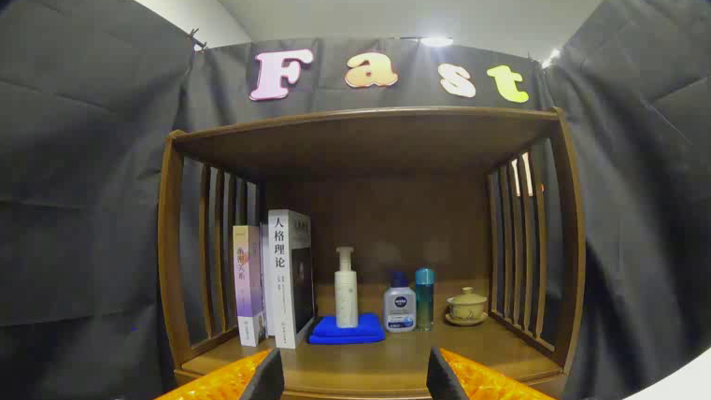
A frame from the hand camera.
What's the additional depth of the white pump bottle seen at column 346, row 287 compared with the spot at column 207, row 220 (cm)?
Approximately 8.8 cm.
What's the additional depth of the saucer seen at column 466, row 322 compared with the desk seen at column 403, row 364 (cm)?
Approximately 15.1 cm.
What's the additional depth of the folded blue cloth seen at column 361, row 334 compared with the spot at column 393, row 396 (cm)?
Approximately 20.3 cm.
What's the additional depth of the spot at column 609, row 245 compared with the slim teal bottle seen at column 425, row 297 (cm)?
Approximately 26.2 cm.
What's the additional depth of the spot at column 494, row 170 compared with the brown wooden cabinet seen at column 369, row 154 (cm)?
Approximately 11.4 cm.
